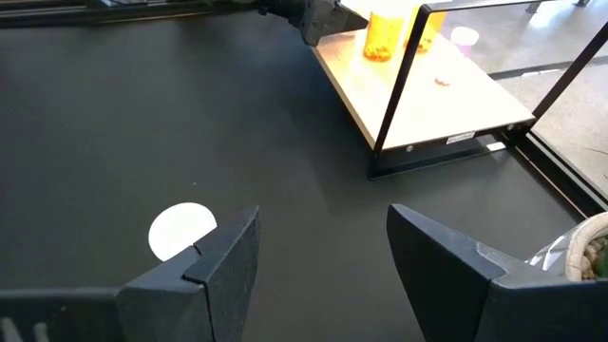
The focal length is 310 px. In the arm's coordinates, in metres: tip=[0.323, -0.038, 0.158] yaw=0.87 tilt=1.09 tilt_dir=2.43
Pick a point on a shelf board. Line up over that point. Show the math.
Shelf board: at (469, 105)
Spot straight below the gripper: (312, 338)
Offset right in the picture ≈ 0.177 m
Offset up in the picture ≈ 0.224 m
Picture right, in the arm's axes = (cos(yaw), sin(yaw)) = (cos(0.87), sin(0.87)) = (0.645, 0.764)
Picture up, in the arm's axes = (-sin(yaw), cos(yaw)) = (-0.764, 0.645)
Move = offset right × picture right + offset up × picture up = 0.177 × (0.645, 0.764) + 0.224 × (-0.764, 0.645) = (-0.057, 0.280) m
Goal = tip + move = (0.323, -0.038) + (-0.057, 0.280) = (0.266, 0.242) m
Distance to move = √((-0.057)² + 0.280²) = 0.286 m
Lined up before the move (within 0.02 m)? 0.286 ≥ 0.02, so no
